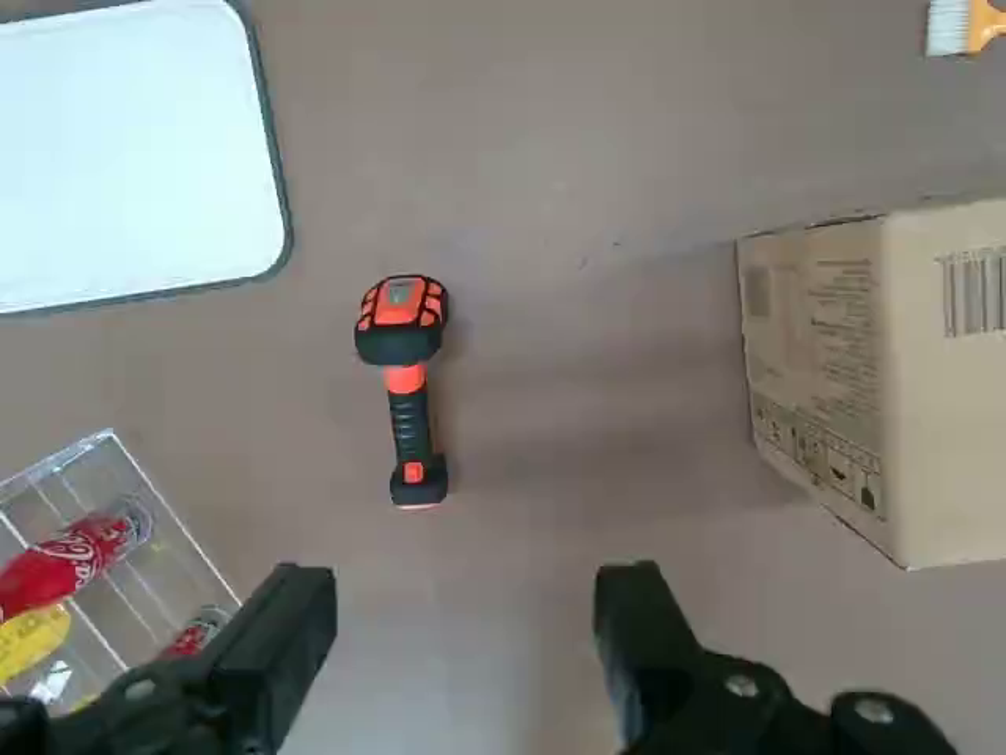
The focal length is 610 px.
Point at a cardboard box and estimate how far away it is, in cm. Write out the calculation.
Location: (874, 315)
Opposite edges: (872, 217), (872, 541)
Size in pixels = 541 - 217 = 324 px
Actual size ≈ 19.5 cm
Distance from the camera = focal length × actual size / size in pixels = 610 × 19.5 / 324 = 36.7 cm
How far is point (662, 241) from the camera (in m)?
0.542
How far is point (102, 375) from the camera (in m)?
0.578
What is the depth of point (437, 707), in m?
0.635
